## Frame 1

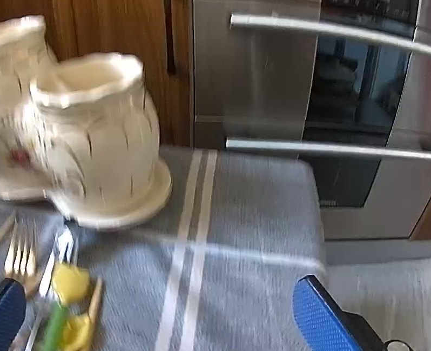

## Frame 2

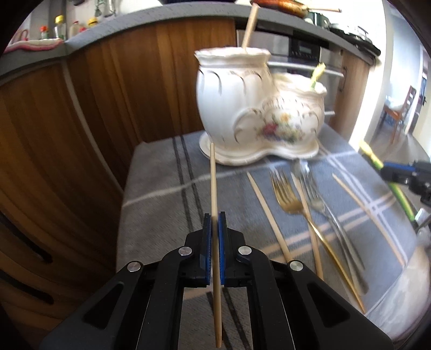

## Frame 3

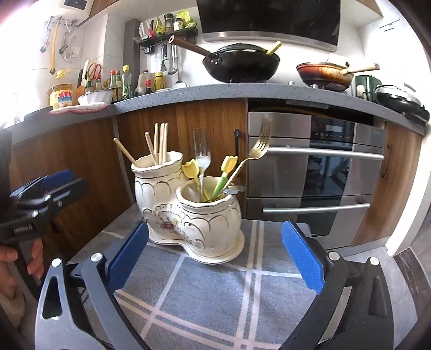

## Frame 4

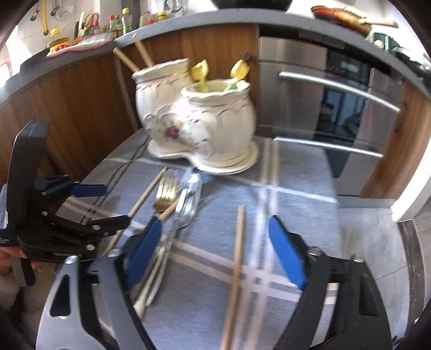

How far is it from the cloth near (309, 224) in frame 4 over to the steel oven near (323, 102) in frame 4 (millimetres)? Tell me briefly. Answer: Close to 437 mm.
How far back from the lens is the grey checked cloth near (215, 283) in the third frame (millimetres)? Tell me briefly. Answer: Close to 201 mm.
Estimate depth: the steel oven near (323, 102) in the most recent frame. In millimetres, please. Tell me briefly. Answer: Looks like 396 mm.
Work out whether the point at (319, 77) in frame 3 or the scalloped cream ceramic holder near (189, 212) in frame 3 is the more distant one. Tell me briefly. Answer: The farther one is the point at (319, 77) in frame 3.
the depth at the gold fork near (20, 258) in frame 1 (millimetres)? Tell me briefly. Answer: 219 mm or so.
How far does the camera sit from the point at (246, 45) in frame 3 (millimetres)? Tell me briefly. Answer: I'd say 494 mm.
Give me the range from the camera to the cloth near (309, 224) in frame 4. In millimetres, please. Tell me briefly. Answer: Close to 160 mm.
